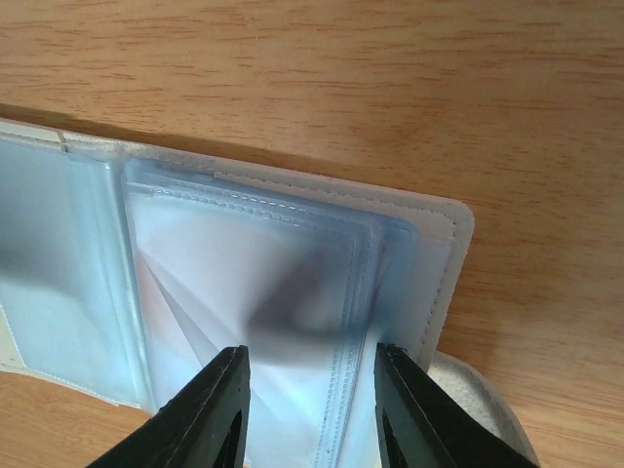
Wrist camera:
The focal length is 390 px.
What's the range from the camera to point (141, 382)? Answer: Its depth is about 13 cm.
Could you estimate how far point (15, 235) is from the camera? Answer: The depth is 12 cm.
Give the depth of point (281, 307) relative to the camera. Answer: The depth is 10 cm.
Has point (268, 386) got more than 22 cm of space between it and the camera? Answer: No
